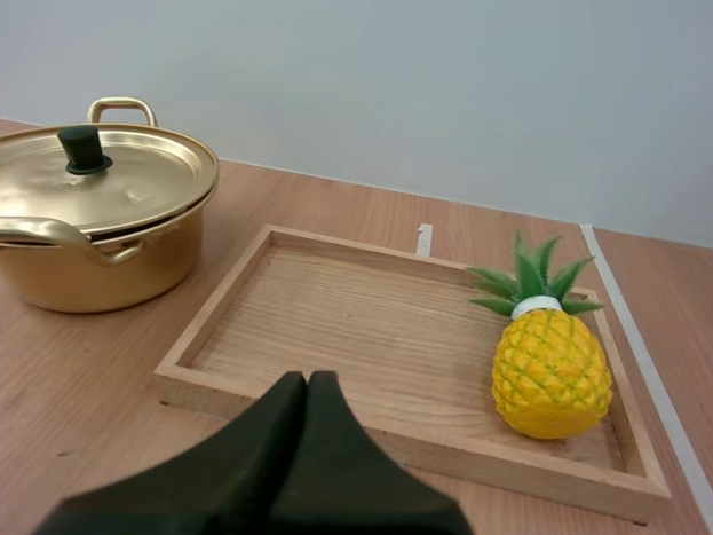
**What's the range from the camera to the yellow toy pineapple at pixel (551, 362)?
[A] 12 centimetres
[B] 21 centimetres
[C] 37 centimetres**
B

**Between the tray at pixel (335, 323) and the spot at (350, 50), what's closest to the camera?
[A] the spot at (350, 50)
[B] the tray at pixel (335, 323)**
B

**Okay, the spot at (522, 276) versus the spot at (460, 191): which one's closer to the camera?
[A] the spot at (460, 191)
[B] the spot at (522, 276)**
B

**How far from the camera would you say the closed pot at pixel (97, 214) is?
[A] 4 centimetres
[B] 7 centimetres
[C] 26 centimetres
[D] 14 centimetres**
C

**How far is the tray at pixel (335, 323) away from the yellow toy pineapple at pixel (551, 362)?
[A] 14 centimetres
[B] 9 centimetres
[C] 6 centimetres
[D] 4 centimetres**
A

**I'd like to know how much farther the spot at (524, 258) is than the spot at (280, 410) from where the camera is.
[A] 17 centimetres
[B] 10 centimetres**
A

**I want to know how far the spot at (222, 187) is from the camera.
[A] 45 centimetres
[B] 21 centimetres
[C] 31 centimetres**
A

